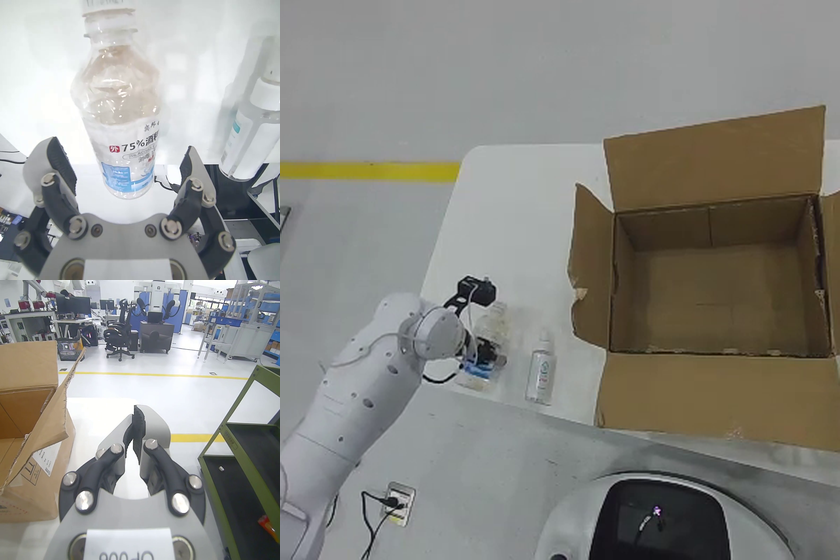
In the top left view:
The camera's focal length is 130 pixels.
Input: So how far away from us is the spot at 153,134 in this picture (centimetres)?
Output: 9.9 centimetres.
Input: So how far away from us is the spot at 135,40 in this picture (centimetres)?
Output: 10.0 centimetres.
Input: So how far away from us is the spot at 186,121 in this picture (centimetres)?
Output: 15.3 centimetres.
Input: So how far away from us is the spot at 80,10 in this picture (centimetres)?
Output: 8.5 centimetres.
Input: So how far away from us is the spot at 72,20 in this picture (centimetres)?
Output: 8.8 centimetres.
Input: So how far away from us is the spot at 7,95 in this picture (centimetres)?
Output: 13.0 centimetres.
